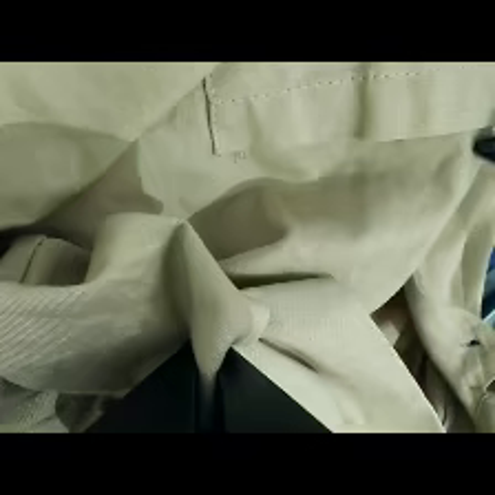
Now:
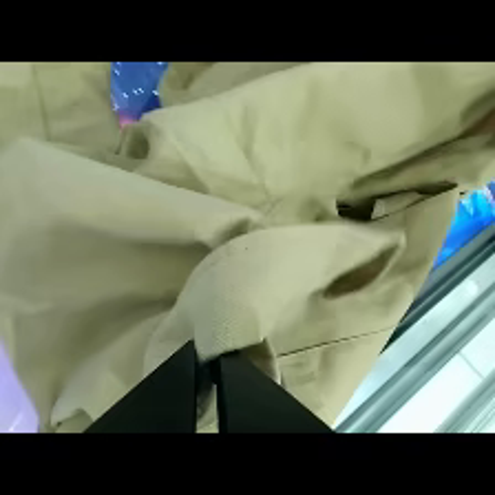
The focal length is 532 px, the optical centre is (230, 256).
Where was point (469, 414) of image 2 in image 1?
out of view
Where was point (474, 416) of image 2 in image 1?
out of view
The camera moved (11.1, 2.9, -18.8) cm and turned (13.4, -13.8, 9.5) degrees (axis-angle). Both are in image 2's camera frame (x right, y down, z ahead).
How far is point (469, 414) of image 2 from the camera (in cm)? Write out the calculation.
Match in image 1: out of view, so can't triangulate
Estimated depth ≈ 51.3 cm
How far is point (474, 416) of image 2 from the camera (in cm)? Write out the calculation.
Match in image 1: out of view, so can't triangulate
Estimated depth ≈ 51.4 cm
